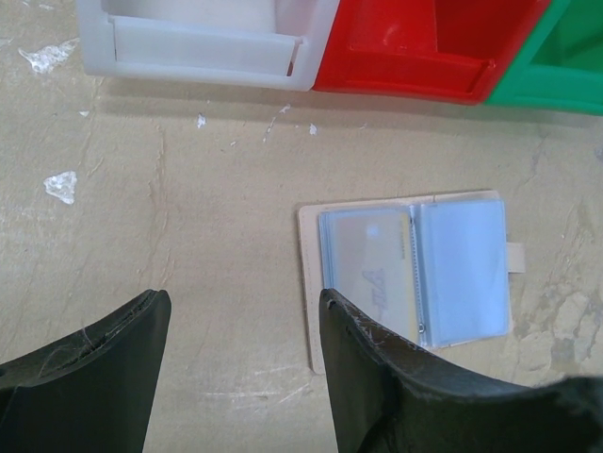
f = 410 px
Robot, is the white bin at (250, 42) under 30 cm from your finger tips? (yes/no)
yes
